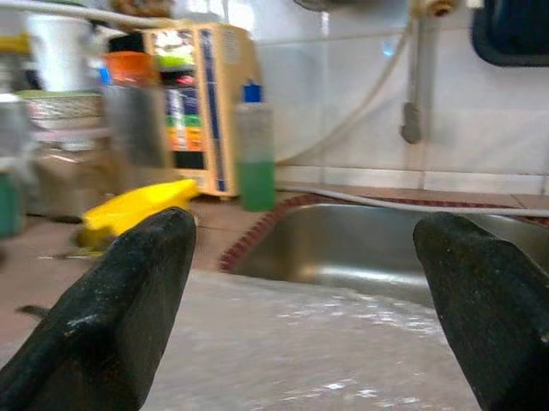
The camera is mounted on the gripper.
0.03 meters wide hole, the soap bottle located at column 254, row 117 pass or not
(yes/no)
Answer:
no
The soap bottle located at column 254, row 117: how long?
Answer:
0.200 meters.
